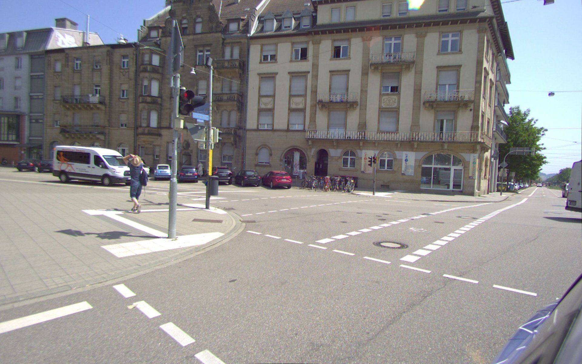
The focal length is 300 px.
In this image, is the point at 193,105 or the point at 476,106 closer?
the point at 193,105

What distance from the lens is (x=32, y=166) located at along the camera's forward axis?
34438 mm

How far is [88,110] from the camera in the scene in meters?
39.0

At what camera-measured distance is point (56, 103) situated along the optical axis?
41.0 metres

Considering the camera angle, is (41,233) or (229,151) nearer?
(41,233)

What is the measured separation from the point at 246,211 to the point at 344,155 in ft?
66.9

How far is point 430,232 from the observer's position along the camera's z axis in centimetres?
828

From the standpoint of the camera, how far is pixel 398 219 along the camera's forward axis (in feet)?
35.1

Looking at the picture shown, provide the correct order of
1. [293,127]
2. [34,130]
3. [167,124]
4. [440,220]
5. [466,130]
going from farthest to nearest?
[34,130], [167,124], [293,127], [466,130], [440,220]

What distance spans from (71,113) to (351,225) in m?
44.3

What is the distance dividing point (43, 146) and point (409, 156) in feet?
156

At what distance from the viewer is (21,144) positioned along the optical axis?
138 ft

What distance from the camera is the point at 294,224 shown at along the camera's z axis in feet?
29.8

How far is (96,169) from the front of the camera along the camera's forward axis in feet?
65.3

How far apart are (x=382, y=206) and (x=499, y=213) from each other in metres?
5.14

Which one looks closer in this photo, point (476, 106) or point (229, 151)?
point (476, 106)

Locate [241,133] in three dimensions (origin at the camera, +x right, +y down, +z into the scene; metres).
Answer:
(-5.09, -4.83, 33.59)

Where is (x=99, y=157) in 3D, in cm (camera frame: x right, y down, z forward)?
(-1238, -136, 1985)

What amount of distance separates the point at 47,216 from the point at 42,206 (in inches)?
77.1

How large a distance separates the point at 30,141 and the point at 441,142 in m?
53.1

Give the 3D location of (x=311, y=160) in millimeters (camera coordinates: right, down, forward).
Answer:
(2495, -1831, 31390)

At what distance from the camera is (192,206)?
490 inches

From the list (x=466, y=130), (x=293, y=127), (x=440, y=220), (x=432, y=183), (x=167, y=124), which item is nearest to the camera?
(x=440, y=220)
